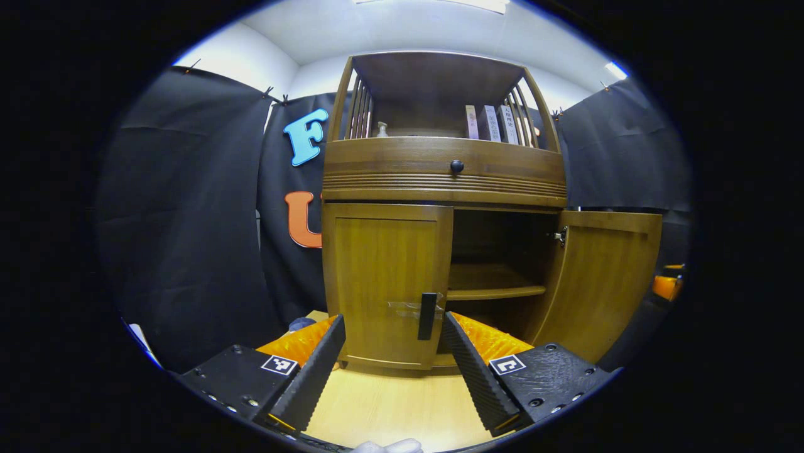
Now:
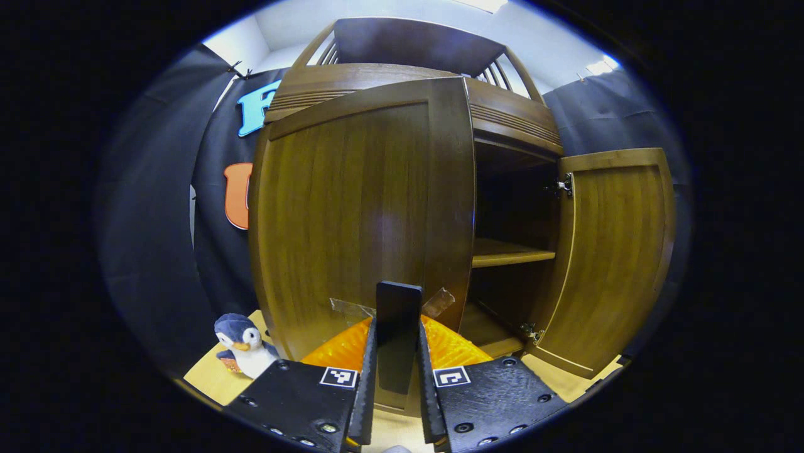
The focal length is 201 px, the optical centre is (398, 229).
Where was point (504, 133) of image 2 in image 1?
[503, 200]
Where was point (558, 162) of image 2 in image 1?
[559, 214]
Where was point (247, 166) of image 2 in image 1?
[306, 194]
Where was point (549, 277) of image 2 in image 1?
[539, 308]
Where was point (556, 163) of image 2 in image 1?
[557, 215]
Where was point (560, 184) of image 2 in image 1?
[557, 234]
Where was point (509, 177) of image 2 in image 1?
[525, 216]
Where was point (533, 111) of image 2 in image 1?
[540, 164]
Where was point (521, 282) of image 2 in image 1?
[523, 306]
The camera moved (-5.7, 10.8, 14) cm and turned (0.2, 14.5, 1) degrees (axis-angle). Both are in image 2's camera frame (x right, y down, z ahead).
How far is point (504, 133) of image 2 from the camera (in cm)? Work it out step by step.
Same point in image 1: (503, 200)
Lens distortion: too large to triangulate
Depth ≈ 25.8 cm
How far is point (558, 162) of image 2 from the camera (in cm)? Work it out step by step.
Same point in image 1: (559, 214)
Lens distortion: too large to triangulate
Depth ≈ 28.2 cm
